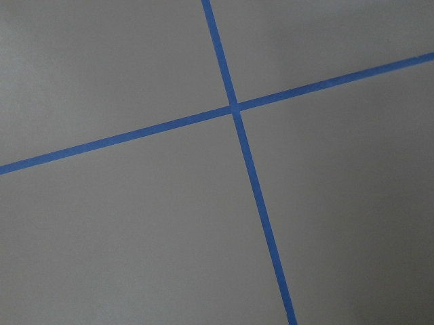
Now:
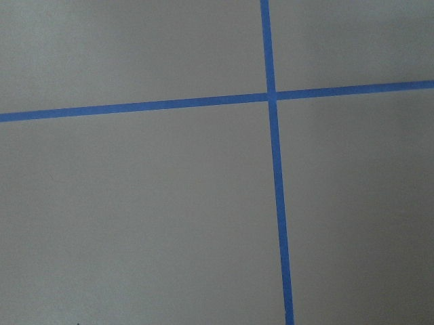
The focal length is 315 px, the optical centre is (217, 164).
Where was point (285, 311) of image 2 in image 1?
[286, 312]
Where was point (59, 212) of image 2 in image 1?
[49, 259]
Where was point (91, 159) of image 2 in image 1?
[71, 201]
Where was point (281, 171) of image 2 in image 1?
[256, 178]
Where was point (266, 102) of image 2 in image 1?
[230, 115]
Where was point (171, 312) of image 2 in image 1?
out of view
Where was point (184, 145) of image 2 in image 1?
[159, 171]
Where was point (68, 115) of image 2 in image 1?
[40, 162]
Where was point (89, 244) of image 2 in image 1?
[84, 284]
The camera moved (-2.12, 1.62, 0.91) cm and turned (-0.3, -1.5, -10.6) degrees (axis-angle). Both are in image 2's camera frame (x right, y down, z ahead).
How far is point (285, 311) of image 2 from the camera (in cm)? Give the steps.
In image 1: (286, 312)
Lens distortion: small
With the camera's turn undone = (286, 312) rotated by (0.3, 1.5, 10.6) degrees = (266, 322)
Parallax in x = 266 - 285 = -19 px
Pixels from centre = 266 - 217 = 49 px
Depth = (focal length * move right - pixels from centre * move ahead) / parallax = (315 * (-2.12) - 49 * 0.91) / (-19) = (-667.8 - 44.59) / (-19) = -712.39 / (-19) = 37.5 cm
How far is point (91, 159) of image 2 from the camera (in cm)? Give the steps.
In image 1: (71, 201)
Lens distortion: small
With the camera's turn undone = (71, 201) rotated by (0.3, 1.5, 10.6) degrees = (77, 173)
Parallax in x = 77 - 91 = -14 px
Pixels from centre = 77 - 217 = -140 px
Depth = (focal length * move right - pixels from centre * move ahead) / parallax = (315 * (-2.12) - (-140) * 0.91) / (-14) = (-667.8 - (-127.4)) / (-14) = -540.4 / (-14) = 38.6 cm
